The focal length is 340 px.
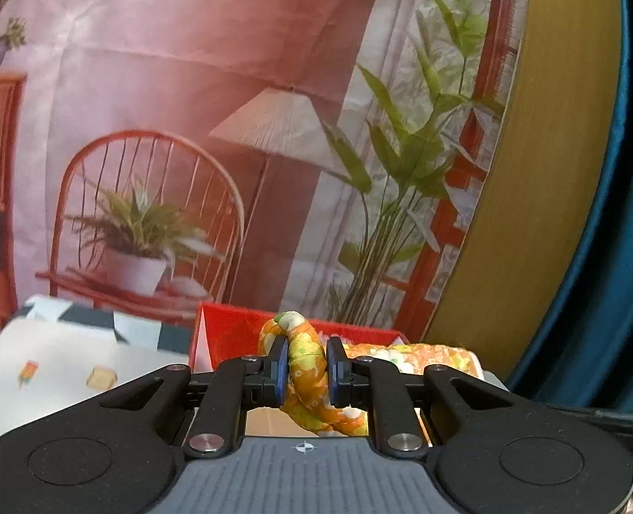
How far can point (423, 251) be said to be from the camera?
0.726 meters

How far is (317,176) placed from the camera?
0.622 metres

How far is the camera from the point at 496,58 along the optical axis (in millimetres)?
579

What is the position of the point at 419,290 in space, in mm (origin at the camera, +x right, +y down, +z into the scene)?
(241, 78, 761)

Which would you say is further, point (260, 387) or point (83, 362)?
point (83, 362)

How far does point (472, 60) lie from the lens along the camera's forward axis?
1.887 feet

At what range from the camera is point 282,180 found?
610 mm

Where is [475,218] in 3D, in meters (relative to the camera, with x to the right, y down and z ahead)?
(0.370, -0.089, 0.720)

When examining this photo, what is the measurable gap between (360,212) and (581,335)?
1.861 ft

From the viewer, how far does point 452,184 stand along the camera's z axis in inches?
26.65

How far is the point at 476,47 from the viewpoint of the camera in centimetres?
56.4

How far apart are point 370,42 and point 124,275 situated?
26.23 inches

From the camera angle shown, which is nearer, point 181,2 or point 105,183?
point 181,2

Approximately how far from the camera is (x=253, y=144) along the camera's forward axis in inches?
22.59

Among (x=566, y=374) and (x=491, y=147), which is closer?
(x=566, y=374)

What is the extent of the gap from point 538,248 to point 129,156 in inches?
34.49

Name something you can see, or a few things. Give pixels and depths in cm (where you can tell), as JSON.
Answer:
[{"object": "white tablecloth", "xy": [65, 365], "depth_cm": 35.2}, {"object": "mitt", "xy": [307, 365], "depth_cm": 13.6}, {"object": "blue curtain", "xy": [618, 230]}, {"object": "red box", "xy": [231, 333], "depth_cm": 42.6}]

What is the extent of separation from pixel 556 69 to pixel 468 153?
332mm
